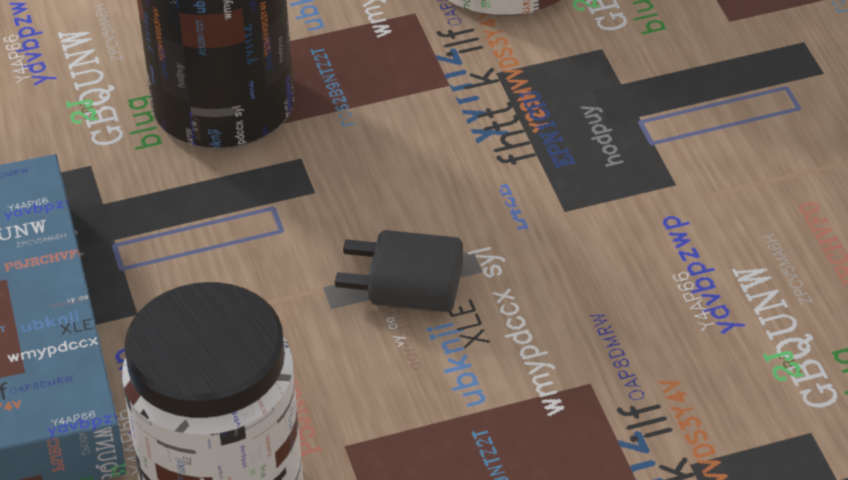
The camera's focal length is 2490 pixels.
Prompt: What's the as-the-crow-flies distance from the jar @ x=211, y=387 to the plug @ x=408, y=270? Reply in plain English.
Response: Best guess: 18.6 cm.

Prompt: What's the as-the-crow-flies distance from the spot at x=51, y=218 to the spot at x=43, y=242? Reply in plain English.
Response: Best guess: 1.6 cm.

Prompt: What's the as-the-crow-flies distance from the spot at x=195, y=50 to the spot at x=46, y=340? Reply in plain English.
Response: Best guess: 17.2 cm.

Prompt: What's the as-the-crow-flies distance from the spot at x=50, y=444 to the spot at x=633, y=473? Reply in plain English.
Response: Best guess: 26.0 cm.

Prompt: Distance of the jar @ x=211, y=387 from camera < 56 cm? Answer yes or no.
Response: No

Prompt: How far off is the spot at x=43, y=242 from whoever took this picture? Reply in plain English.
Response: About 117.8 cm from the camera.

